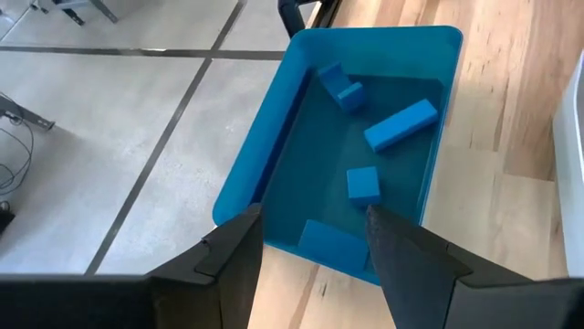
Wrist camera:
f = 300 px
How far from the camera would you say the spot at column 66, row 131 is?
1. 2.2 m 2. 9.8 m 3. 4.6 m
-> 1. 2.2 m
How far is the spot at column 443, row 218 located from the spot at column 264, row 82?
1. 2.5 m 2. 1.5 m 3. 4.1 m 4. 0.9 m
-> 2. 1.5 m
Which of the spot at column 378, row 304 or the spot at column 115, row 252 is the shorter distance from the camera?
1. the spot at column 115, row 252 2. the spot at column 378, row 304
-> 2. the spot at column 378, row 304
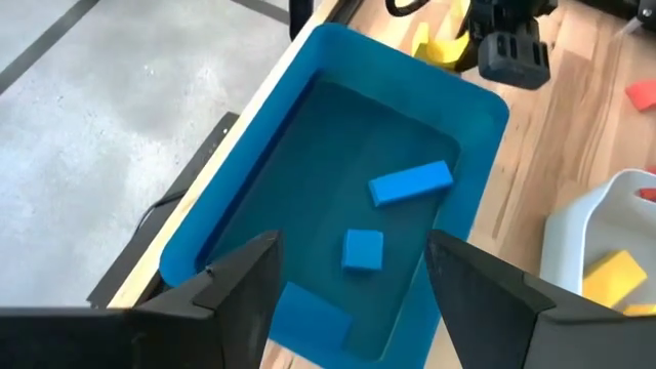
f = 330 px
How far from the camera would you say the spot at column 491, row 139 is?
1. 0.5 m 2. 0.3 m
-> 2. 0.3 m
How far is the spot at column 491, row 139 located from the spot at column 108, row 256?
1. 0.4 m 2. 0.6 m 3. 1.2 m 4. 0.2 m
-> 3. 1.2 m
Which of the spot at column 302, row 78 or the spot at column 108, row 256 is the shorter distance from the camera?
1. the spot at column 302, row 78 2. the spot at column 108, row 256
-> 1. the spot at column 302, row 78
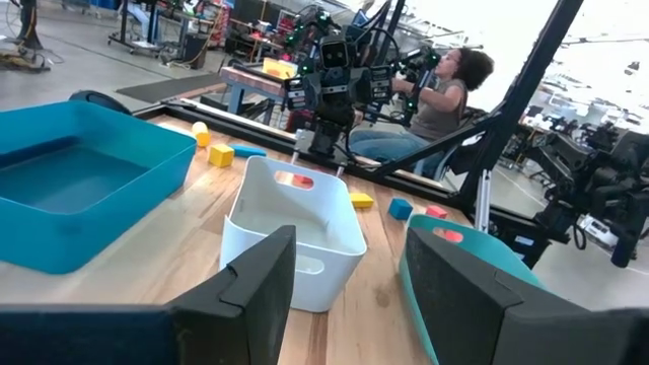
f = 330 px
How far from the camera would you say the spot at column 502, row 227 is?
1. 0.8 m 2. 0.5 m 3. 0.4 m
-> 1. 0.8 m
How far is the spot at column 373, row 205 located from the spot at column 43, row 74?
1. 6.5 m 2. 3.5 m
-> 2. 3.5 m
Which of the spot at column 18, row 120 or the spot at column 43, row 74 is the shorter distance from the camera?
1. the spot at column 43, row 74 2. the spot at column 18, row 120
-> 2. the spot at column 18, row 120
